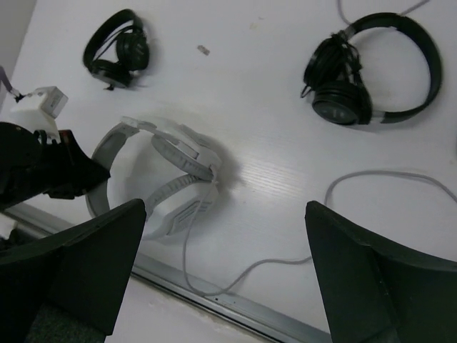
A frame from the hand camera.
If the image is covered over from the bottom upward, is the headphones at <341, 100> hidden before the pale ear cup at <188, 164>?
no
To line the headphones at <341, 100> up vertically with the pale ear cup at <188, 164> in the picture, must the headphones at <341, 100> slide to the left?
yes
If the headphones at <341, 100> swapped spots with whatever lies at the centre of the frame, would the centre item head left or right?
right
